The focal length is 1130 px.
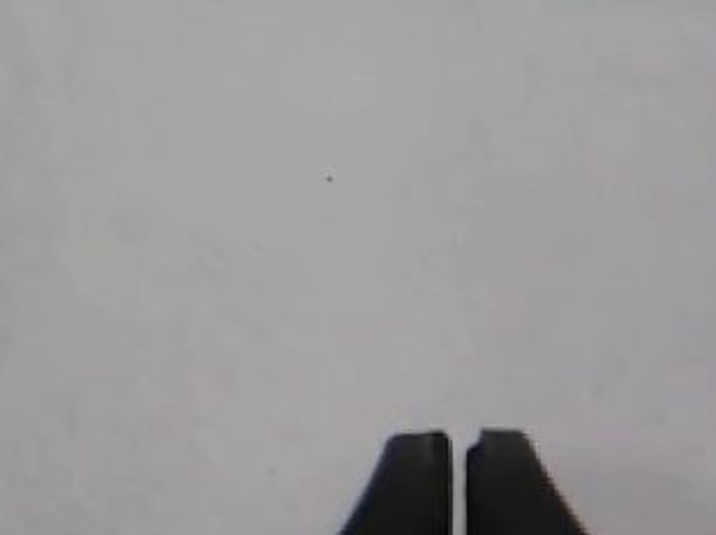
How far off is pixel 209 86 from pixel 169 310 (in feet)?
0.239

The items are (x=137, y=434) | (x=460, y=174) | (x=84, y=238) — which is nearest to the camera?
(x=137, y=434)

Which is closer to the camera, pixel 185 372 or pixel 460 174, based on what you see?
pixel 185 372

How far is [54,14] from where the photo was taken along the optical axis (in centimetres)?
31.1

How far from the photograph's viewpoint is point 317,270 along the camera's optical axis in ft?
0.895

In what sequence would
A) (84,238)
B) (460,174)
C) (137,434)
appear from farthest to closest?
1. (460,174)
2. (84,238)
3. (137,434)

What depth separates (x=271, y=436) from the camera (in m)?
0.245

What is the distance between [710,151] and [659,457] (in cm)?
10.6

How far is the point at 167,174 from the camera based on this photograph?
0.930 ft

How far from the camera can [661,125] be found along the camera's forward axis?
324mm

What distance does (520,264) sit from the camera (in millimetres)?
283

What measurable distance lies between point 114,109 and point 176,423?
92mm

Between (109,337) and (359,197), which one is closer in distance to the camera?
(109,337)

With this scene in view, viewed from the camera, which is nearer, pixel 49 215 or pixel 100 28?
pixel 49 215

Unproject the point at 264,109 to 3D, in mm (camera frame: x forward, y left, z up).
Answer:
(302, 25, 42)

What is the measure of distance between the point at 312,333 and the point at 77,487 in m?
0.060

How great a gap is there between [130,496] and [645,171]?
164mm

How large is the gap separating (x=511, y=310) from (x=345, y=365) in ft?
0.147

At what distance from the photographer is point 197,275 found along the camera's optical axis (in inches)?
10.50

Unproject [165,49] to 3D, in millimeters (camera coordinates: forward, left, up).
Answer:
(310, 52, 59)

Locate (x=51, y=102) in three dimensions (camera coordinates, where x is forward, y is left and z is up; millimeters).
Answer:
(292, 76, 42)

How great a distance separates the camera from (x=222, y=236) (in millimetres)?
275

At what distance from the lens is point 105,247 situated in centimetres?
26.7
